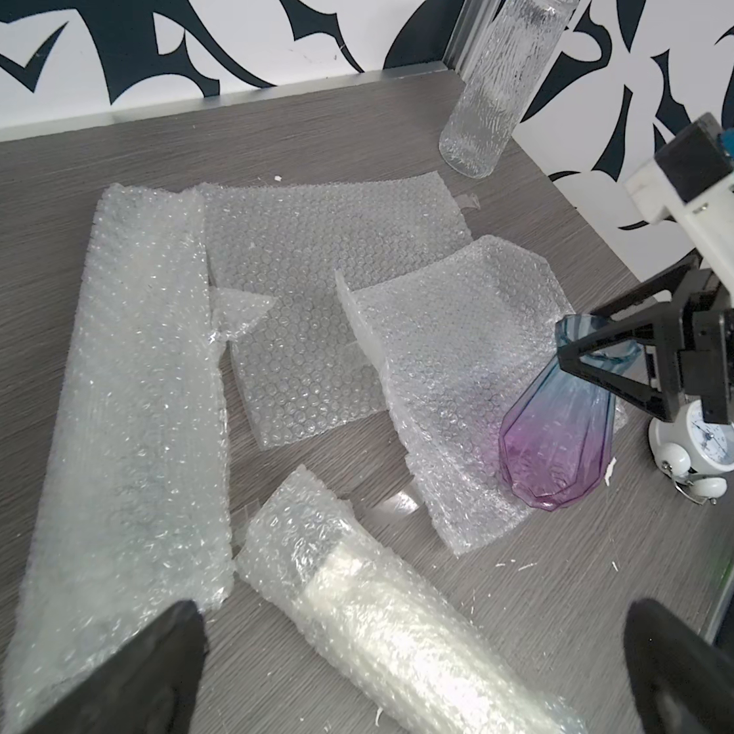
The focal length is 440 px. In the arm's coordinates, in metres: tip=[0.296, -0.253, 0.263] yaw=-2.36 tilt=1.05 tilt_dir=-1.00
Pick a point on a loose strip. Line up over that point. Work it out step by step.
Loose strip: pixel (132, 408)
Going straight down, the gripper lands at: (281, 652)
Gap right in the picture ≈ -0.106 m
Gap up in the picture ≈ 0.108 m
Picture right, in the arm's axes = (cos(yaw), sin(yaw)) = (cos(-2.36), sin(-2.36)) = (-0.710, -0.704)
Picture up, in the arm's axes = (-sin(yaw), cos(yaw)) = (0.704, -0.710)
Move = gap right × picture right + gap up × picture up = -0.106 × (-0.710, -0.704) + 0.108 × (0.704, -0.710) = (0.151, -0.002) m
Target = tip + move = (0.296, -0.253) + (0.151, -0.002) = (0.447, -0.255) m
Distance to move = √(0.151² + (-0.002)²) = 0.151 m
Lined up to begin with (within 0.02 m)? 0.151 ≥ 0.02, so no
